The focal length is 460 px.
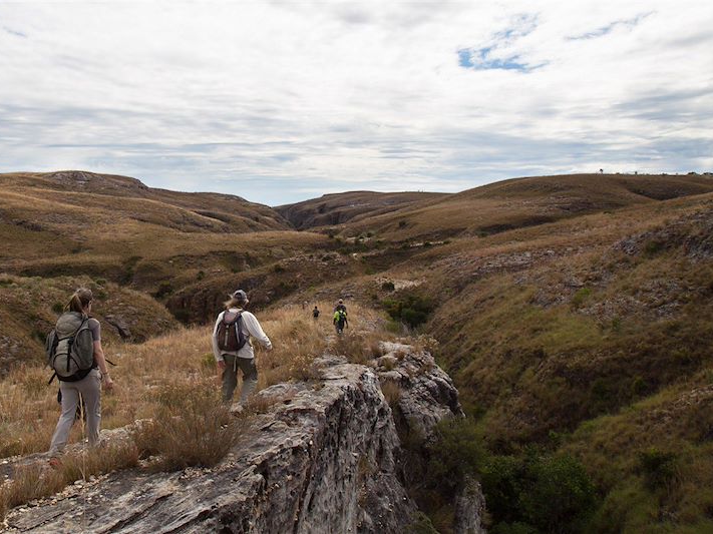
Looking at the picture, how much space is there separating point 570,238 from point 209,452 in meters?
39.7

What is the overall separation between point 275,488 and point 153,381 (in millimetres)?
7037

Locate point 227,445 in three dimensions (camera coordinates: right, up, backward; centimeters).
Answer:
(-173, -239, -609)

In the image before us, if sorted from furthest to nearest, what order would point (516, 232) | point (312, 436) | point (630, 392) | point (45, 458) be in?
point (516, 232)
point (630, 392)
point (312, 436)
point (45, 458)

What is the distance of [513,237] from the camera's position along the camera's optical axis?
1990 inches

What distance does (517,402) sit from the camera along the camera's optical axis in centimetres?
2029

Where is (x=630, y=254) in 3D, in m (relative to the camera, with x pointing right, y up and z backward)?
(15.48, 0.67, -26.30)

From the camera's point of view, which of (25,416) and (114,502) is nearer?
(114,502)

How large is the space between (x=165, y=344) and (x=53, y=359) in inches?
461

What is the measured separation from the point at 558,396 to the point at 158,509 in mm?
18190

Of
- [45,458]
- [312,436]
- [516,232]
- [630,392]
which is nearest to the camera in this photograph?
[45,458]

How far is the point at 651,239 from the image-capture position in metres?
25.8

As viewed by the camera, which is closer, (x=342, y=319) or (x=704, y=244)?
(x=342, y=319)

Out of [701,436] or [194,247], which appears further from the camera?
[194,247]

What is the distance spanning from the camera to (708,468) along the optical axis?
526 inches

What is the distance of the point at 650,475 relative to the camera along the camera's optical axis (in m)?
14.4

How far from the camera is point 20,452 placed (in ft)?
21.1

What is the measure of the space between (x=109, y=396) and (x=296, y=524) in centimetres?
605

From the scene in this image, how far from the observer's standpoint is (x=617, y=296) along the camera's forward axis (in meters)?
22.9

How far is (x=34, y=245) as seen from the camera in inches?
2304

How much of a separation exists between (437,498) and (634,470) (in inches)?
294

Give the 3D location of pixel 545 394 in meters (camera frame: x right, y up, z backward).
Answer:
(8.06, -5.45, -19.80)

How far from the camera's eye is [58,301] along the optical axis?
26.0 meters
